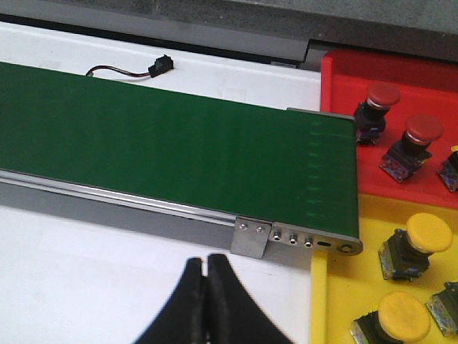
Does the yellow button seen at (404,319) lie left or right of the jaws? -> Right
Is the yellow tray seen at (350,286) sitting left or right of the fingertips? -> Right
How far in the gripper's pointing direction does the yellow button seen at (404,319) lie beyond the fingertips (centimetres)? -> Around 14.3 centimetres
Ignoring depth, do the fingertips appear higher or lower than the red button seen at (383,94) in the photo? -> Lower
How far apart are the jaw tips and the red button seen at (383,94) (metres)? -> Around 0.407 metres
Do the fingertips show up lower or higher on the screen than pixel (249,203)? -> Lower
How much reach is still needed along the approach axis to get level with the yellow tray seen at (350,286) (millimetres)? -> Around 231 millimetres
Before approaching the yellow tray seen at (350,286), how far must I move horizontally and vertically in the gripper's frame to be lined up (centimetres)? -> Right: 14.2 centimetres / down: 16.4 centimetres
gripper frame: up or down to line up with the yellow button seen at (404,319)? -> Down
